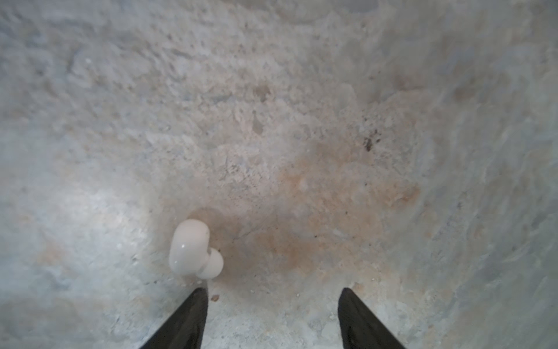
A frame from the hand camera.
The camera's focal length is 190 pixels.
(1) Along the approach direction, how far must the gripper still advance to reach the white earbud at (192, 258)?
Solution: approx. 0.6 cm
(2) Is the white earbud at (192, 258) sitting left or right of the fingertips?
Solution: left
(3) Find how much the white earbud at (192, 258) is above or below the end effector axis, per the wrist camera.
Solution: up: 2.0 cm
